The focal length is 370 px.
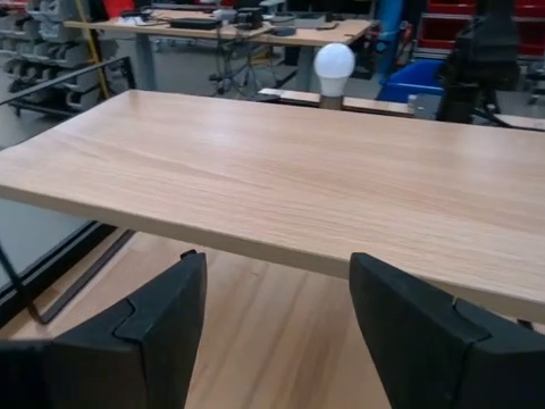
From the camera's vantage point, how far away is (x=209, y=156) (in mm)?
256

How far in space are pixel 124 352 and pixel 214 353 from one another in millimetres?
258

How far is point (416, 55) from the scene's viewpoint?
11.810ft

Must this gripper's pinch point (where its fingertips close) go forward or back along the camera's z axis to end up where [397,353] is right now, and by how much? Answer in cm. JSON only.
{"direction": "back", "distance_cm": 2.9}

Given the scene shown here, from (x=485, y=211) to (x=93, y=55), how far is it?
110.50 inches

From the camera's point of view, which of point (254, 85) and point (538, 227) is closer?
point (538, 227)

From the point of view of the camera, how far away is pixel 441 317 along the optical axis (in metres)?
0.07

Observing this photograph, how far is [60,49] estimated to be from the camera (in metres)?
2.45

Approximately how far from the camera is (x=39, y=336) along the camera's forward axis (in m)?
0.30

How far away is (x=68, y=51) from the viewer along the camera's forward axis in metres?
2.44

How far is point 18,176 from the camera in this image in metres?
0.23

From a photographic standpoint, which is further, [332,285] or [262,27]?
[262,27]

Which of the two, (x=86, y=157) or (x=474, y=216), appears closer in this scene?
(x=474, y=216)

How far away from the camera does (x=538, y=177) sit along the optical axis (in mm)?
238

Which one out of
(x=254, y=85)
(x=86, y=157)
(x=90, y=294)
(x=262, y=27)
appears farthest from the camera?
(x=254, y=85)

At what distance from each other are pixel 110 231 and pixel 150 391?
387 mm

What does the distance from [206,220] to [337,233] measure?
0.224 feet

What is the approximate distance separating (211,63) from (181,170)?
384.4 cm

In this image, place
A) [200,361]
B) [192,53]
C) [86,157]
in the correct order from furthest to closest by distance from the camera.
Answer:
[192,53] > [200,361] > [86,157]

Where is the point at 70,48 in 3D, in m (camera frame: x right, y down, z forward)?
(-1.399, -1.083, 2.446)

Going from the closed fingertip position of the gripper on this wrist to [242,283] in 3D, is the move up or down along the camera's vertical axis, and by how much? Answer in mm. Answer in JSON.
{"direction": "down", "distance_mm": 57}

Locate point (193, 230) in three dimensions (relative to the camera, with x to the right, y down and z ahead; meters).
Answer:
(-0.041, 0.013, 0.189)

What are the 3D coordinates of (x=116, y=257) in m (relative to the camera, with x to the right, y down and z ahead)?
(-0.168, 0.057, 0.382)

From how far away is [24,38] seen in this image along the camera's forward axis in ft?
8.22

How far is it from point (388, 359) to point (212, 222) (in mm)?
126

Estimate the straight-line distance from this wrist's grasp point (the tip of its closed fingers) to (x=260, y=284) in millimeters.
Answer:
253

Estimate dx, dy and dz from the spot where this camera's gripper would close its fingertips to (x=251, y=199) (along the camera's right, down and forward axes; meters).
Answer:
(-0.015, -0.023, 0.103)
